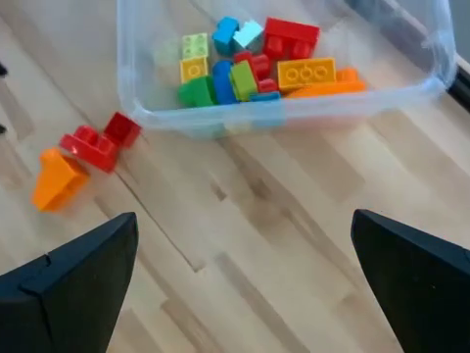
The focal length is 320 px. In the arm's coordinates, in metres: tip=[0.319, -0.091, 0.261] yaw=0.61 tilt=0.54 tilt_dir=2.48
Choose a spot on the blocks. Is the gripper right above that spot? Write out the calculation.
Blocks: pixel (244, 69)
Where the gripper would land: (271, 228)
Offset right in the picture: about -0.023 m
Offset up in the picture: about 0.163 m
Picture right, in the arm's axes = (cos(yaw), sin(yaw)) = (cos(0.61), sin(0.61)) = (0.820, 0.573)
Picture up, in the arm's axes = (-sin(yaw), cos(yaw)) = (-0.573, 0.820)
Move = offset right * picture right + offset up * picture up = -0.023 * (0.820, 0.573) + 0.163 * (-0.573, 0.820) = (-0.112, 0.120) m
Goal = tip + move = (0.319, -0.091) + (-0.112, 0.120) = (0.207, 0.029) m
Distance to move = sqrt((-0.112)^2 + 0.120^2) = 0.164 m
Lined up (within 0.02 m)? 0.164 >= 0.02, so no
